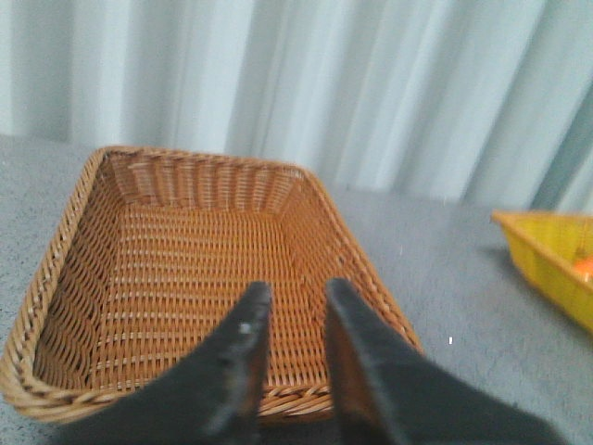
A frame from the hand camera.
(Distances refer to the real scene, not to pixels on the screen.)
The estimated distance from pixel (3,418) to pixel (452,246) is 51.0 cm.
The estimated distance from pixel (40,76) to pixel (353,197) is 45.4 cm.
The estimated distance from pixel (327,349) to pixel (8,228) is 40.6 cm.
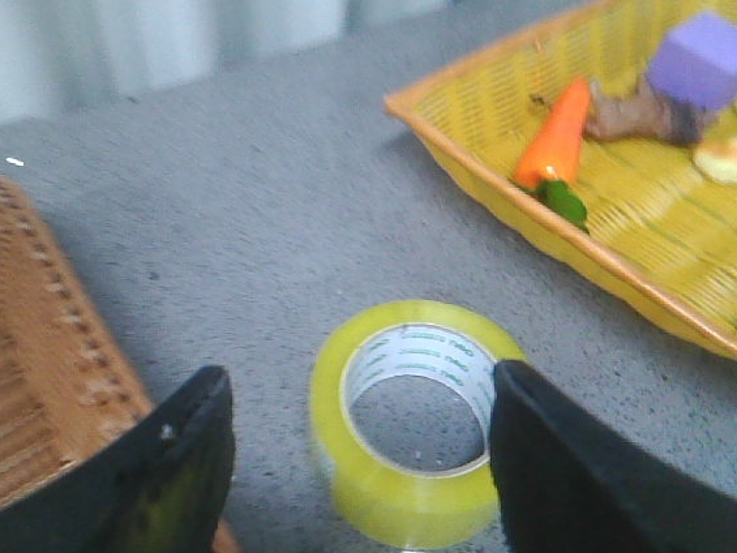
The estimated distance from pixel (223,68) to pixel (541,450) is 51.3 cm.
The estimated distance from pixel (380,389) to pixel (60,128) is 31.0 cm.
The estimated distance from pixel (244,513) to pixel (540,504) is 24.8 cm.
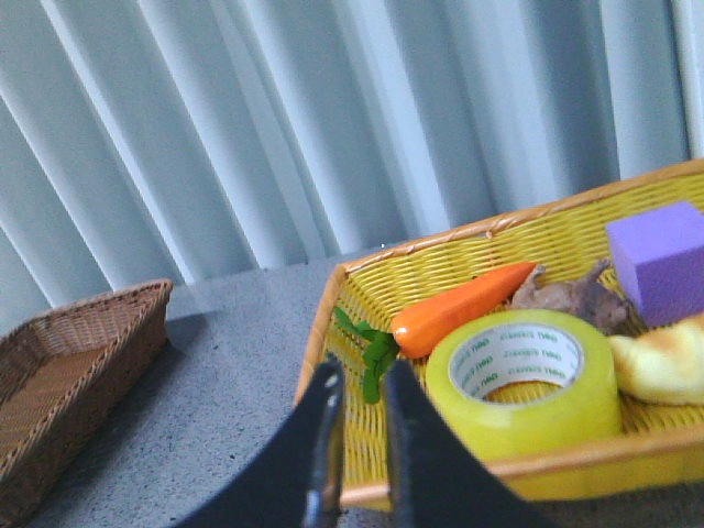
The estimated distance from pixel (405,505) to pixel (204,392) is 50.7 cm.
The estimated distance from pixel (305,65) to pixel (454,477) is 64.2 cm.
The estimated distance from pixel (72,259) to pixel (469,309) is 71.1 cm.
